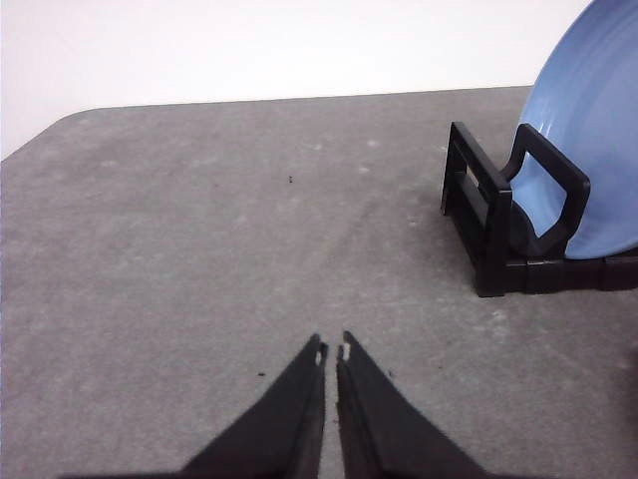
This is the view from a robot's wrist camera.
How far away does pixel 416,371 sit from the point where this was shot? (Unit: centimeters) 26 cm
distance from camera to pixel 215,282? (Unit: centimeters) 33 cm
closer to camera: pixel 94,201 or pixel 238,81? pixel 94,201
How far would I have to move to get from pixel 130,279 to pixel 238,81 in a straight line? (Unit: centimeters) 45 cm
Checking: how far is pixel 345,239 from my camera right now? (Unit: centimeters) 37 cm
What depth would a depth sensor at the camera report for pixel 31,71? (Unit: centimeters) 68 cm
Distance of pixel 130,279 from the lens? (Unit: centimeters) 34 cm
